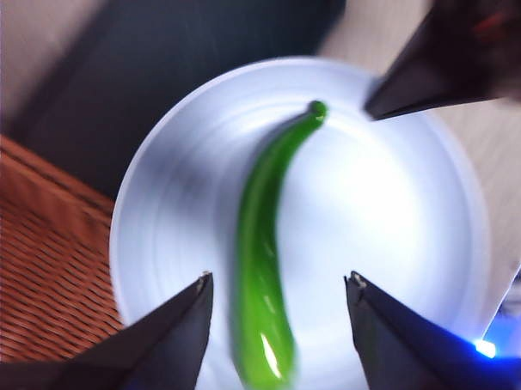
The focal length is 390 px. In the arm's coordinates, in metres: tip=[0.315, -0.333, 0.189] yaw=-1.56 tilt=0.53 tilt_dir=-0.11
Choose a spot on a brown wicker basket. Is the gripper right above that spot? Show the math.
Brown wicker basket: pixel (58, 309)
Going straight down, the gripper lands at: (266, 278)
Offset right in the image ~ -0.144 m
Offset up in the image ~ -0.020 m
Image right, in the arm's axes = (cos(yaw), sin(yaw)) = (cos(-1.56), sin(-1.56)) = (0.011, -1.000)
Image up, in the arm's axes = (-sin(yaw), cos(yaw)) = (1.000, 0.011)
Move = offset right * image right + offset up * image up = -0.144 * (0.011, -1.000) + (-0.020) * (1.000, 0.011) = (-0.022, 0.144) m
Goal = tip + move = (0.315, -0.333) + (-0.022, 0.144) = (0.293, -0.189) m
Length of the move = sqrt((-0.022)**2 + 0.144**2) = 0.146 m
Lined up (within 0.02 m)? 0.146 >= 0.02, so no
